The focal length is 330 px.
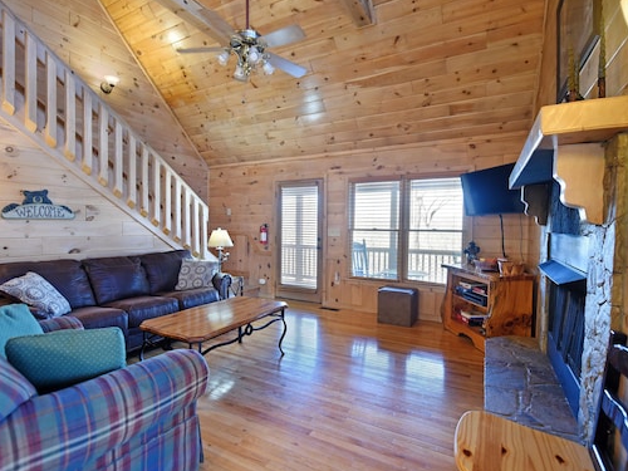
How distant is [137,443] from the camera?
1.51m

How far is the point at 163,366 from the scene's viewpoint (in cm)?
156

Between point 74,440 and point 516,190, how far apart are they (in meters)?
4.15

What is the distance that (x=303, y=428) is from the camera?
220 centimetres

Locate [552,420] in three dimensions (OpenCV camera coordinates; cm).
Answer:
(121, 94, 169)

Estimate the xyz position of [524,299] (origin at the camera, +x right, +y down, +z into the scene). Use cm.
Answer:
(220, 67, 351)

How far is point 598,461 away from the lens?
120 centimetres

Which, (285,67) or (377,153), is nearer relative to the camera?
(285,67)

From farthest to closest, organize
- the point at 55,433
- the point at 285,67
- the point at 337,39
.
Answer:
the point at 337,39, the point at 285,67, the point at 55,433

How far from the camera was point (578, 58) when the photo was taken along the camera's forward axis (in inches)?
76.1

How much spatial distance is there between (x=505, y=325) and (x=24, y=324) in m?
3.94

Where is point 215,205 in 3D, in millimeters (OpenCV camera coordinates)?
(-1917, -581, 6513)

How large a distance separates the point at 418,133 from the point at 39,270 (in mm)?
4583

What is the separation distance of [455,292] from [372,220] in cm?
156

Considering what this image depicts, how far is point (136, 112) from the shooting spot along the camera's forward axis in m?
5.05

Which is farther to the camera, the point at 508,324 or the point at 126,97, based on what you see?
the point at 126,97

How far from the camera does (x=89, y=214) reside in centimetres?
395

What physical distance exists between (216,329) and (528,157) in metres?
2.38

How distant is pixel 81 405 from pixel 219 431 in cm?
116

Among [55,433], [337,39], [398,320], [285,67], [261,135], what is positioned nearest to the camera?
[55,433]

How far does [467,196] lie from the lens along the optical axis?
4.02 meters

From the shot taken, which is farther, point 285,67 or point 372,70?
point 372,70

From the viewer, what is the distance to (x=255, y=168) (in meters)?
6.04
